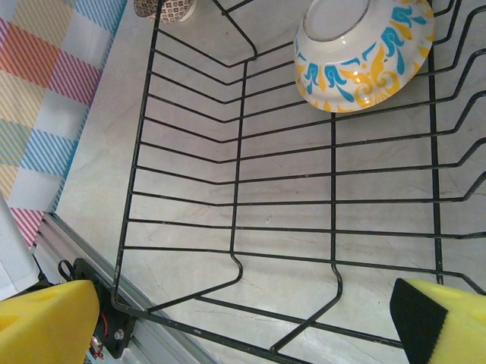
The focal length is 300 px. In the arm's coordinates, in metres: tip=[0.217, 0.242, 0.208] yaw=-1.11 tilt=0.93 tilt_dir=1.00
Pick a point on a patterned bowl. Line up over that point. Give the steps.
Patterned bowl: at (360, 49)
Spot straight below the gripper: (379, 282)
Gap right in the image ≈ 0.025 m, after correcting for the viewing angle (in raw pixels, the point is left of the landing spot)
Gap up in the image ≈ 0.166 m
Image right, in the arm's axes = (cos(yaw), sin(yaw)) = (cos(-1.11), sin(-1.11)) = (0.445, -0.896)
Image up, in the arm's axes = (-sin(yaw), cos(yaw)) = (0.896, 0.445)
Move = gap right × image right + gap up × image up = 0.025 × (0.445, -0.896) + 0.166 × (0.896, 0.445) = (0.160, 0.051) m
Target = tip + move = (0.217, 0.242) + (0.160, 0.051) = (0.377, 0.293) m
Distance to move = √(0.160² + 0.051²) = 0.168 m
Lined up before moving (within 0.02 m)? 0.168 ≥ 0.02, so no
